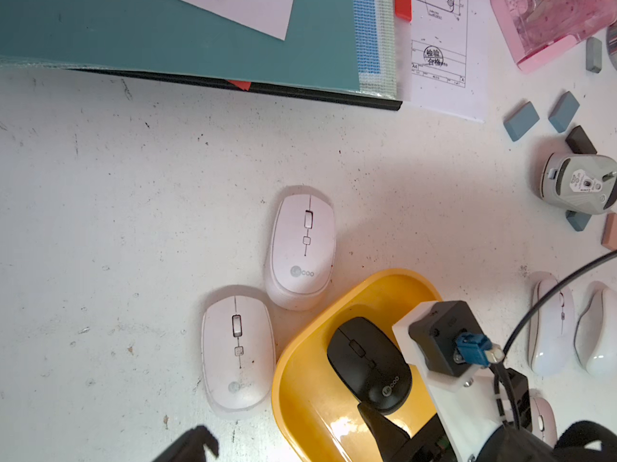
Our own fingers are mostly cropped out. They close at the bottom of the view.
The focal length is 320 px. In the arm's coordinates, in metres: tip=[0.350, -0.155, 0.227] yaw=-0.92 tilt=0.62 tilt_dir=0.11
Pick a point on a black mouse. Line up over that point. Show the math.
Black mouse: pixel (367, 362)
Going straight down, the gripper lands at: (281, 352)
Gap right in the picture ≈ 0.075 m
Gap up in the picture ≈ -0.016 m
Picture right, in the arm's axes = (cos(yaw), sin(yaw)) = (cos(-0.92), sin(-0.92)) = (0.606, -0.796)
Picture up, in the arm's axes = (-sin(yaw), cos(yaw)) = (0.796, 0.606)
Move = gap right · picture right + gap up · picture up = 0.075 · (0.606, -0.796) + (-0.016) · (0.796, 0.606) = (0.033, -0.069) m
Target = tip + move = (0.350, -0.155) + (0.033, -0.069) = (0.383, -0.224) m
Distance to move = √(0.033² + (-0.069)²) = 0.076 m
Lined up already (within 0.02 m)? 0.076 ≥ 0.02, so no
